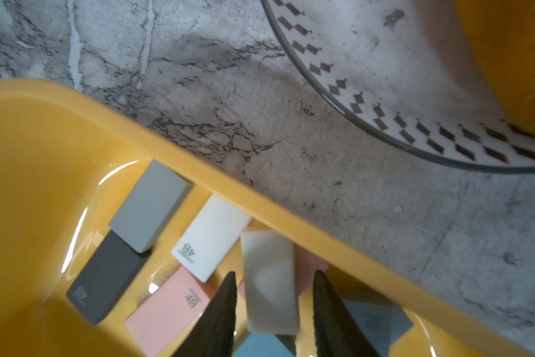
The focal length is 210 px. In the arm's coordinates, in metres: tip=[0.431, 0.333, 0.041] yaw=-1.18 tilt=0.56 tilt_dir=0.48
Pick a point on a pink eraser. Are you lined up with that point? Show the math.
Pink eraser: pixel (307, 265)
Spot straight below the gripper: (277, 285)
Error right in the image ~ 0.014 m
Error up in the image ~ 0.006 m
Image right, in the arm's axes = (cos(yaw), sin(yaw)) = (cos(-1.18), sin(-1.18)) = (0.381, -0.925)
Image up, in the arm's axes = (-sin(yaw), cos(yaw)) = (0.925, 0.381)
Move = error right * image right + error up * image up = 0.014 * (0.381, -0.925) + 0.006 * (0.925, 0.381) = (0.011, -0.011) m
Goal = tip + move = (0.431, 0.333) + (0.011, -0.011) = (0.442, 0.322) m
Length of the move = sqrt(0.011**2 + (-0.011)**2) = 0.016 m
Lined up (within 0.02 m)? 0.016 < 0.02, so yes
